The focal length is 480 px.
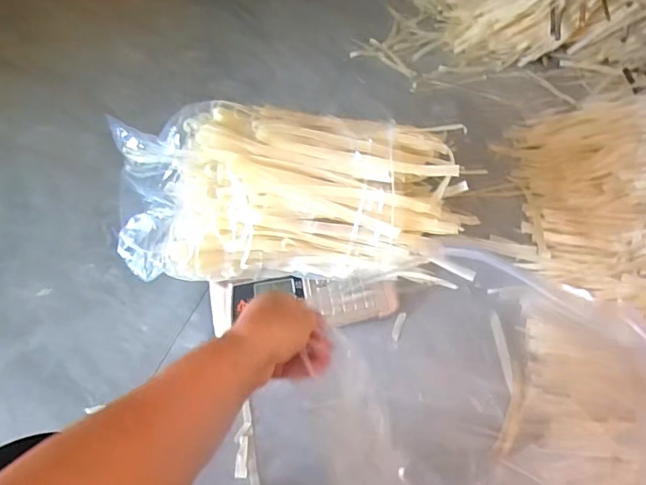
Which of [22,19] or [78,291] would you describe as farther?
[22,19]

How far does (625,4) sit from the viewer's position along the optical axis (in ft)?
4.431

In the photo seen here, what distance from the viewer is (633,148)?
1117 millimetres

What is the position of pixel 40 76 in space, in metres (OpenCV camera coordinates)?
(-0.839, -0.494, 1.436)

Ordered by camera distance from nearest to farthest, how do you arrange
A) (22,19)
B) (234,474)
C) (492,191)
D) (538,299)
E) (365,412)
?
(234,474)
(365,412)
(538,299)
(492,191)
(22,19)

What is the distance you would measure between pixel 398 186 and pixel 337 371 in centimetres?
34.3

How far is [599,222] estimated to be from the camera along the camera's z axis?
3.532 feet

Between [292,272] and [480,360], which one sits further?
[480,360]

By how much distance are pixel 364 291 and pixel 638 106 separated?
0.917 m

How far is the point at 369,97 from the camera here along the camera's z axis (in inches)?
56.66

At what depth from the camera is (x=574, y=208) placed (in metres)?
1.102

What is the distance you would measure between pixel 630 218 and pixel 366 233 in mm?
702

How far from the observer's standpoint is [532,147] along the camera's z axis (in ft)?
4.143

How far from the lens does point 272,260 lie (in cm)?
74.3

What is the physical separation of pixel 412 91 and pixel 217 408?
1311 mm

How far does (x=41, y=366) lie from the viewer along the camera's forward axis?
2.728 ft

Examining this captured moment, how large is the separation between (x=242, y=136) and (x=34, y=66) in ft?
3.661

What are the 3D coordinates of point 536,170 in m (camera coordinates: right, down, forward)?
(0.529, -0.179, 1.197)

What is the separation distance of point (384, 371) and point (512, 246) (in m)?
0.411

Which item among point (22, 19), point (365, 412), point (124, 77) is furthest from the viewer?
point (22, 19)

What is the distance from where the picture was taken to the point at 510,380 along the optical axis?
84.0 centimetres

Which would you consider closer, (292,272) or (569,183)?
(292,272)

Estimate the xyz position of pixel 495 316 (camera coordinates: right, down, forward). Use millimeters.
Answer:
(328, 141, 917)
